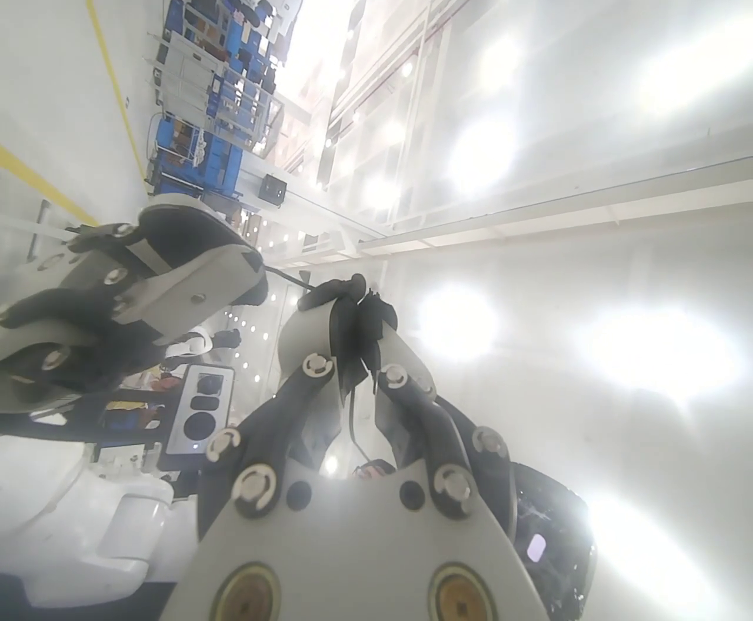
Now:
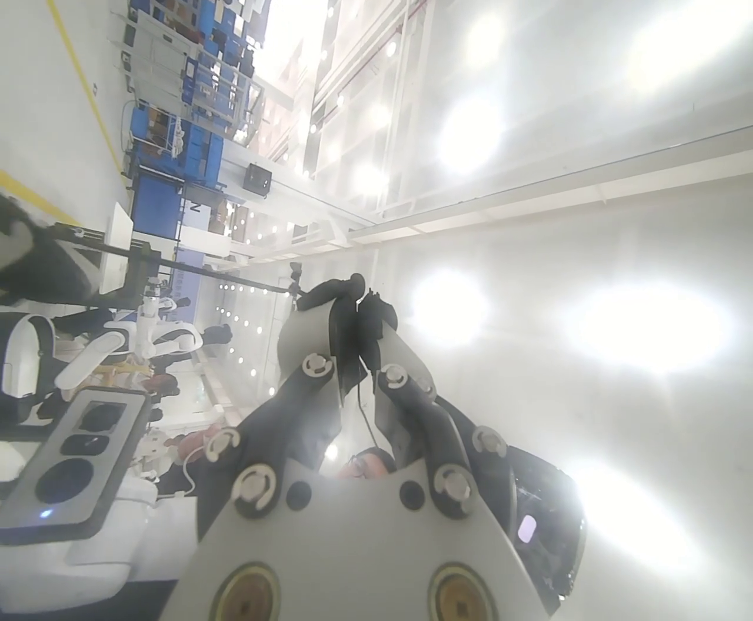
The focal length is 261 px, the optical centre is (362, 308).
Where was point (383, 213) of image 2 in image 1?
[394, 225]
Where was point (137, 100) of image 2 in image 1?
[164, 113]
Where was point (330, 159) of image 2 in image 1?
[344, 172]
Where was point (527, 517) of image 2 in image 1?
[536, 536]
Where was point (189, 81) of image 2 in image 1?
[214, 96]
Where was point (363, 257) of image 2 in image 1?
[371, 268]
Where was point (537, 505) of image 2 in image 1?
[546, 525]
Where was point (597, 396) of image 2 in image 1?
[609, 420]
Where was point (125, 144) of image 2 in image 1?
[150, 153]
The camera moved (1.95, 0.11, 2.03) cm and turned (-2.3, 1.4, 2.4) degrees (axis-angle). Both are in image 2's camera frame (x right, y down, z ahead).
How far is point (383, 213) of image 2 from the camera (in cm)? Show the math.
In image 1: (394, 225)
Lens distortion: small
Corrected for the turn = (394, 225) rotated by (2.3, -1.4, -2.4) degrees = (384, 212)
Shift in x = 384 - 383 = 1 px, too small to triangulate
Depth by eye ~ 817.6 cm
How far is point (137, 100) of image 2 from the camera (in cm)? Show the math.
In image 1: (164, 113)
Lens distortion: small
Corrected for the turn = (164, 113) rotated by (2.3, -1.4, -2.4) degrees = (139, 101)
Shift in x = 139 - 137 = 2 px, too small to triangulate
Depth by eye ~ 435.0 cm
